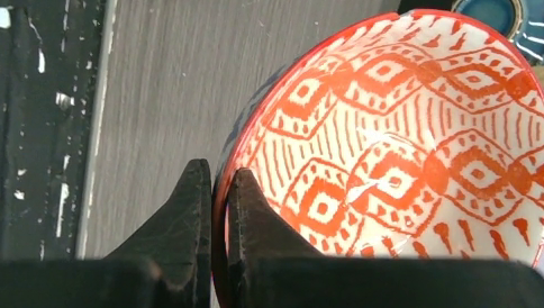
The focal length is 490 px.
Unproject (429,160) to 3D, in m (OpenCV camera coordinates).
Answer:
(0.059, 0.002, 0.189)

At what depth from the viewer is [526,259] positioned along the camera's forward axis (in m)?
0.173

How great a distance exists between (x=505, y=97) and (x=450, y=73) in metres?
0.018

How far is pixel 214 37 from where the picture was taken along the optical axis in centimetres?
34.4

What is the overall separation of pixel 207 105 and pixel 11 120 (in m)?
0.138

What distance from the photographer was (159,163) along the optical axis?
360 mm

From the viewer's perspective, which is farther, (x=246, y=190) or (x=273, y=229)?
(x=246, y=190)

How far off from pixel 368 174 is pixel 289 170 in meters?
0.034

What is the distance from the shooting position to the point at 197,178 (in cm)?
12.5

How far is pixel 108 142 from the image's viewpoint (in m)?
0.327

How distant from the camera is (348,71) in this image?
168 mm

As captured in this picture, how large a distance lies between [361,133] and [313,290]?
6.13 inches

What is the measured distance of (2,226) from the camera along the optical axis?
0.304 meters

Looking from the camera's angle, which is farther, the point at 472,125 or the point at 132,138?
the point at 132,138

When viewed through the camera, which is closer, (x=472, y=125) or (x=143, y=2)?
(x=472, y=125)

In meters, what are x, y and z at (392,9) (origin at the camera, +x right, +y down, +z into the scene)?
(0.110, -0.133, 0.447)

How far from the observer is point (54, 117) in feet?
0.970

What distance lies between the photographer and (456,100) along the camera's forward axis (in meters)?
0.173

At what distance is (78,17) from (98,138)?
0.273 feet

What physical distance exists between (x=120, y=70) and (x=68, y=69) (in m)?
0.035

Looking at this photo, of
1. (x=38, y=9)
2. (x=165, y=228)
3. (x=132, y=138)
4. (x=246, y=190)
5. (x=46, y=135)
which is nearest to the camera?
(x=165, y=228)

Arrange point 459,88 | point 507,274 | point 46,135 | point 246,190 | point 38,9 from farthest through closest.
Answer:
point 46,135 > point 38,9 > point 459,88 > point 246,190 > point 507,274

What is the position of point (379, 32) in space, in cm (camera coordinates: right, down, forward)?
(3.1, -3.6, 14.2)
